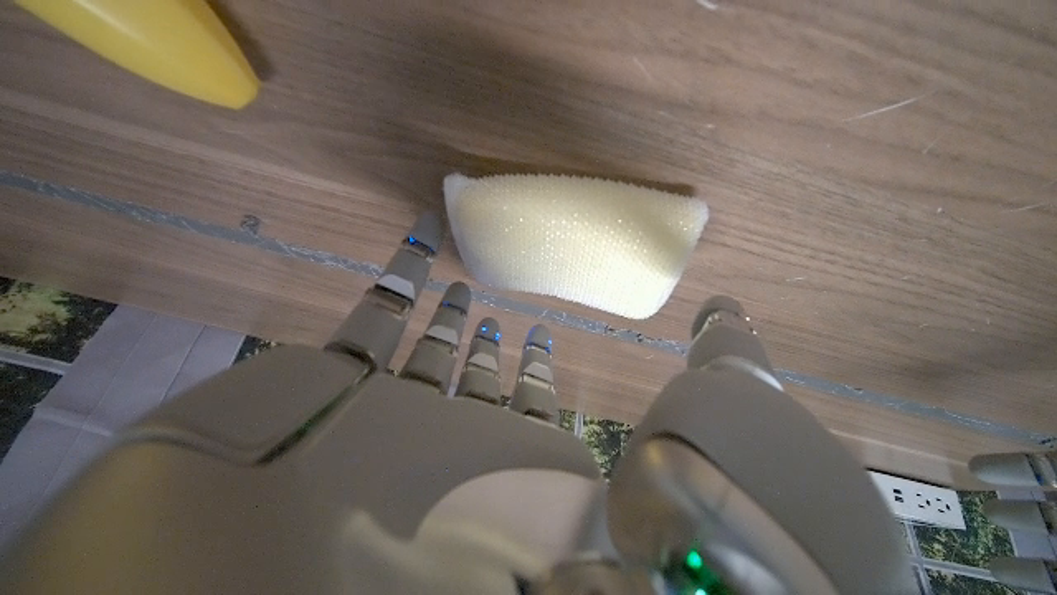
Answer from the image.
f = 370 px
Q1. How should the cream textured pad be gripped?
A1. Pinch it gently by its opposite ends, since it looks soft and may squash.

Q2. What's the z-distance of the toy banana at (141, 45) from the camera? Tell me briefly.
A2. The camera sees the toy banana at (141, 45) at a depth of 0.104 metres.

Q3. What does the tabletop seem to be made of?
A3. It seems to be made of wood or a wood-look laminate.

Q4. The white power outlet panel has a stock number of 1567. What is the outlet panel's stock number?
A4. The outlet panel's stock number is 1567.

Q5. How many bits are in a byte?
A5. Eight bits.

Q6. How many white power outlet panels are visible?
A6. Just one.

